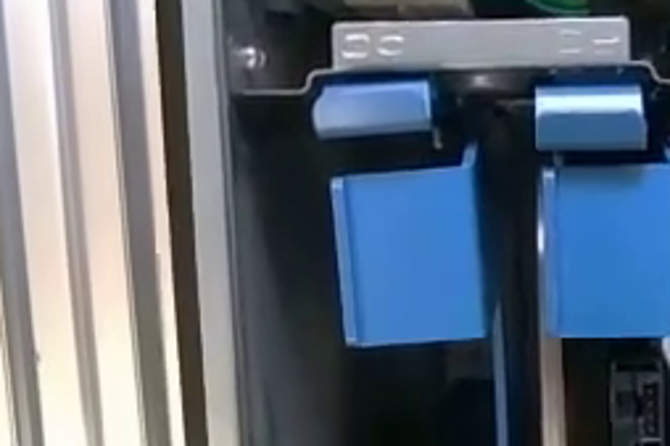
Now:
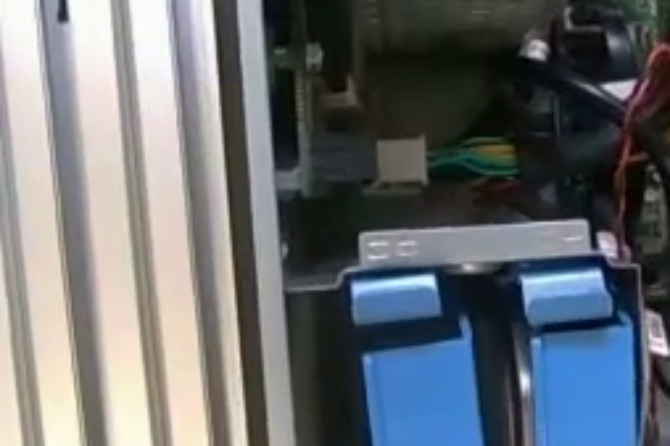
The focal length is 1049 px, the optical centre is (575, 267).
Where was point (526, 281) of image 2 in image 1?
[541, 95]
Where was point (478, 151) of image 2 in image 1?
out of view
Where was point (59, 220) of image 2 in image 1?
[108, 81]
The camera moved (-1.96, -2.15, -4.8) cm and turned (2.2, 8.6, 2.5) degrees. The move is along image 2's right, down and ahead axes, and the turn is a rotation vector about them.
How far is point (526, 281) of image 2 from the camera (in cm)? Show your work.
Same point in image 1: (541, 95)
Lens distortion: small
With the camera's turn undone = (541, 95) rotated by (-2.2, -8.6, -2.5) degrees = (375, 139)
Shift in x = 375 - 526 = -151 px
Pixels from centre = 375 - 575 = -200 px
Depth = (focal length × move right - pixels from centre × move ahead) / shift = (1049 × (-1.96) - (-200) × (-4.8)) / (-151) = (-2056.04 - 960) / (-151) = -3016.04 / (-151) = 20.0 cm
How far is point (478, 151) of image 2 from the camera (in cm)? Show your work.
Same point in image 1: out of view, so can't triangulate
Depth ≈ 27.3 cm
